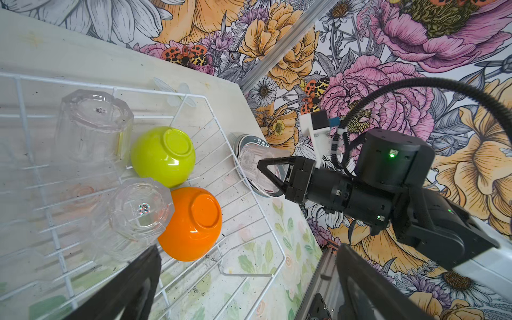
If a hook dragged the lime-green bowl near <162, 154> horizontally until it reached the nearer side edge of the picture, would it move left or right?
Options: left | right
left
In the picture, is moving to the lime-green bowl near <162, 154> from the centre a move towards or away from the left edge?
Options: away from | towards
towards
